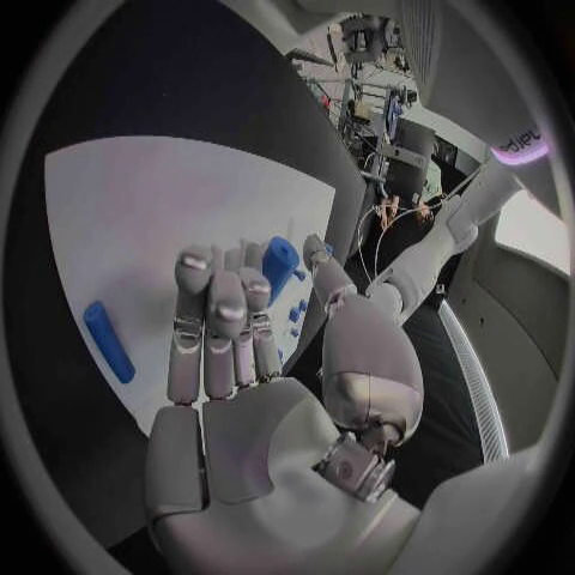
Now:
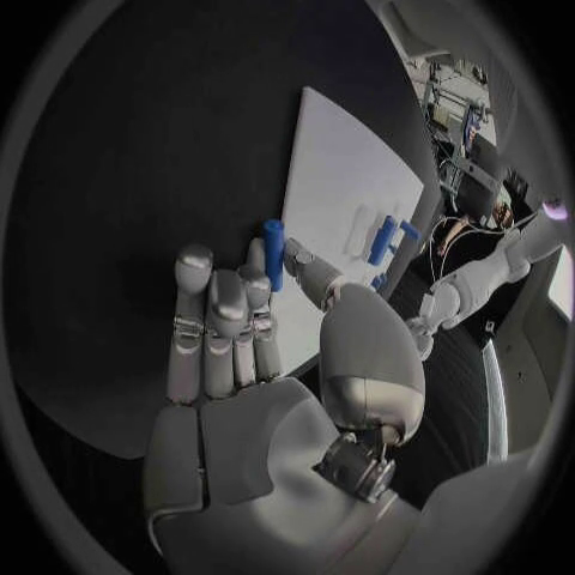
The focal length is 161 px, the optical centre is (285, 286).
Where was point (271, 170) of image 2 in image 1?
[43, 291]
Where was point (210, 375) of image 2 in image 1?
on the gripper
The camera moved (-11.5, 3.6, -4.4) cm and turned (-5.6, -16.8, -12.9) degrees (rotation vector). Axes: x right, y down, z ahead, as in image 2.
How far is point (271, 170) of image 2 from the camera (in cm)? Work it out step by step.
In image 1: (43, 291)
Lens distortion: too large to triangulate
Estimated depth ≈ 10.7 cm
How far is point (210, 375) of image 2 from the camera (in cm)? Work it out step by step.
In image 1: it moves with the camera, so can't triangulate
Estimated depth ≈ 8.1 cm
